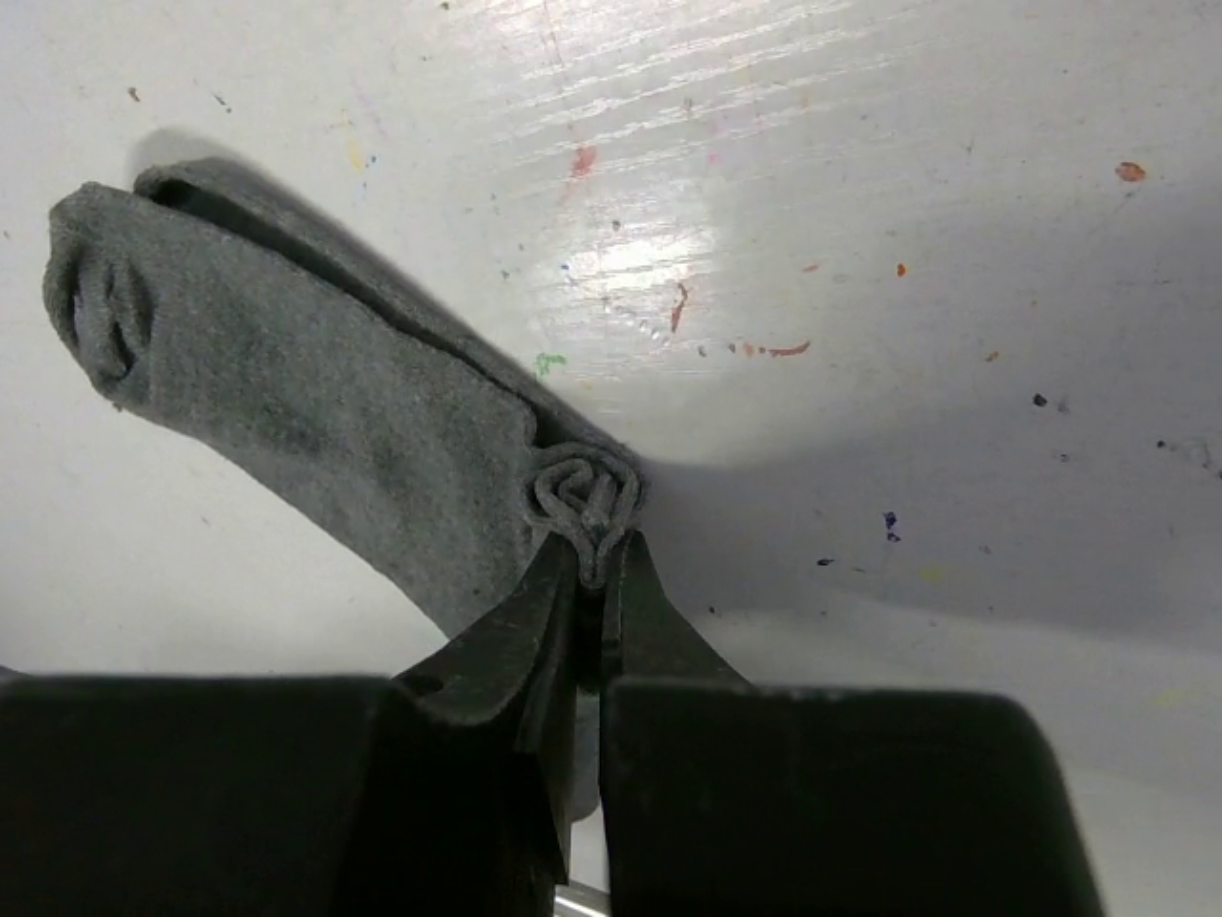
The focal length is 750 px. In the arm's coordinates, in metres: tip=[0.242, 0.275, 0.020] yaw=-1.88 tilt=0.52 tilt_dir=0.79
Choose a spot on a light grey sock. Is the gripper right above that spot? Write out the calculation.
Light grey sock: at (222, 314)
Spot straight below the gripper: (624, 515)
Offset right in the image ≈ -0.093 m
Offset up in the image ≈ 0.031 m
Image right, in the arm's axes = (cos(yaw), sin(yaw)) = (cos(-1.88), sin(-1.88)) = (-0.304, -0.953)
Image up, in the arm's axes = (-sin(yaw), cos(yaw)) = (0.953, -0.304)
Move = offset right × image right + offset up × image up = -0.093 × (-0.304, -0.953) + 0.031 × (0.953, -0.304) = (0.058, 0.079) m
New position = tip + move = (0.242, 0.275) + (0.058, 0.079) = (0.300, 0.354) m
Distance to move = √(0.058² + 0.079²) = 0.098 m
Lined up (within 0.02 m)? 0.098 ≥ 0.02, so no
